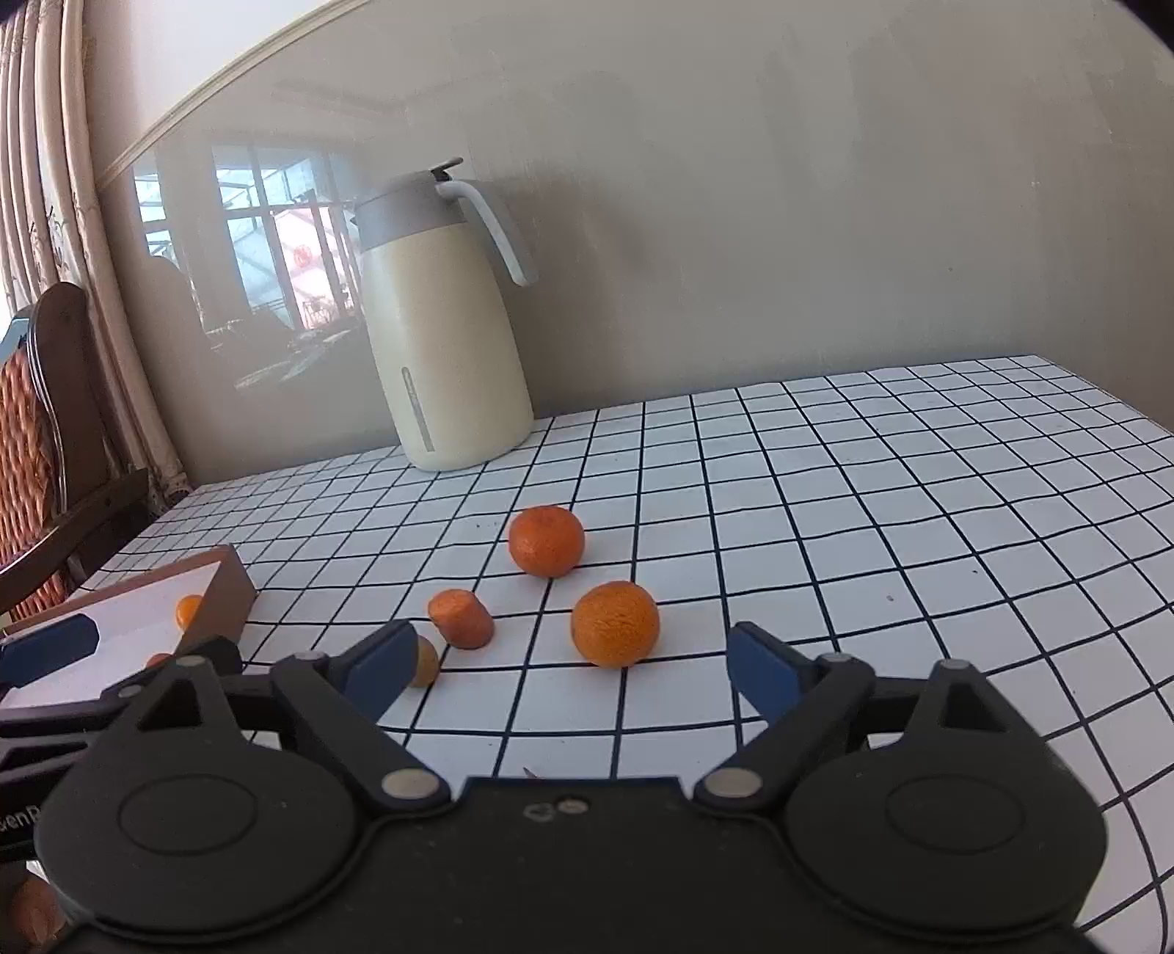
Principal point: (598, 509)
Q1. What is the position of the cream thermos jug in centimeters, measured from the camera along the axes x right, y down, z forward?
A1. -11.6, -15.0, 43.9

